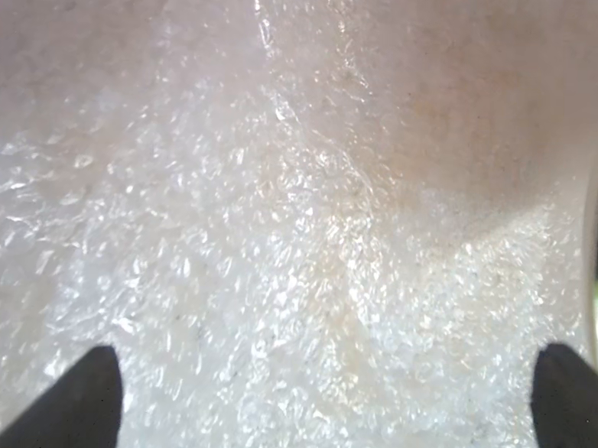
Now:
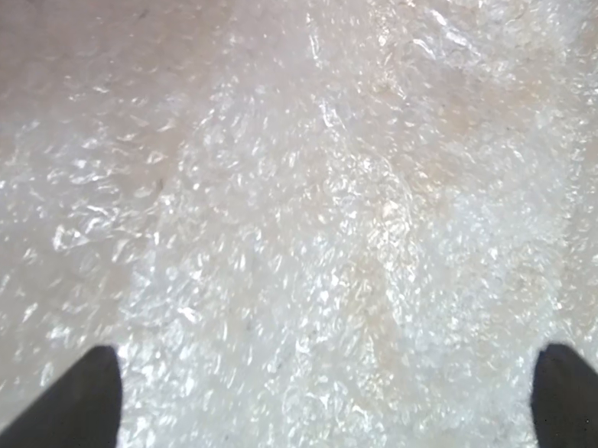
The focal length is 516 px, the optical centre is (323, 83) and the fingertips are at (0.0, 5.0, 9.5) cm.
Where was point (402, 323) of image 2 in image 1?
[368, 323]
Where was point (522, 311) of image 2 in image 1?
[499, 307]
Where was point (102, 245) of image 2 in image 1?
[25, 256]
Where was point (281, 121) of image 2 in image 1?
[227, 116]
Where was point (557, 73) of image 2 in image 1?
[534, 57]
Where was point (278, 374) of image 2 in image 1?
[233, 382]
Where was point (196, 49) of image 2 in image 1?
[127, 42]
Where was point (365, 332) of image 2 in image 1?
[326, 334]
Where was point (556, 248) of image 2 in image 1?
[536, 240]
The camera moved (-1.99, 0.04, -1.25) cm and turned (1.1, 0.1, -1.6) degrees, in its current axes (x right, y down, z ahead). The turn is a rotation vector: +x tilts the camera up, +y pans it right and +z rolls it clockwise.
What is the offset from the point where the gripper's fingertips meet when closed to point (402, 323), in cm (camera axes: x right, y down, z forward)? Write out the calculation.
In image 1: (368, 323)
Lens distortion: small
With the camera's turn undone = (368, 323) rotated by (-1.1, -0.1, 1.6) degrees = (361, 336)
Shift in x = 361 − 402 = -41 px
Pixels from centre = 361 − 323 = 38 px
Depth = (focal length × move right − pixels from centre × move ahead) / shift = (516 × (-1.99) − 38 × (-1.25)) / (-41) = (-1026.84 − (-47.5)) / (-41) = -979.34 / (-41) = 23.9 cm
Right of the camera ≈ 3.7 cm
Down from the camera ≈ 10.5 cm
Offset = (right, down, depth) − fingertips = (3.7, 10.5, 23.9) − (0.0, 5.0, 9.5) = (3.7, 5.5, 14.4) cm
Is that point where the fingertips would close? no
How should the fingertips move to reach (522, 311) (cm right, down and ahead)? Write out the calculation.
In image 1: (499, 307)
Lens distortion: small
With the camera's turn undone = (499, 307) rotated by (-1.1, -0.1, 1.6) degrees = (493, 324)
Shift in x = 493 − 522 = -29 px
Pixels from centre = 493 − 323 = 170 px
Depth = (focal length × move right − pixels from centre × move ahead) / shift = (516 × (-1.99) − 170 × (-1.25)) / (-29) = (-1026.84 − (-212.5)) / (-29) = -814.34 / (-29) = 28.1 cm
Right of the camera ≈ 10.9 cm
Down from the camera ≈ 11.7 cm
Offset = (right, down, depth) − fingertips = (10.9, 11.7, 28.1) − (0.0, 5.0, 9.5) = (10.9, 6.7, 18.6) cm
Is that point where the fingertips would close? no
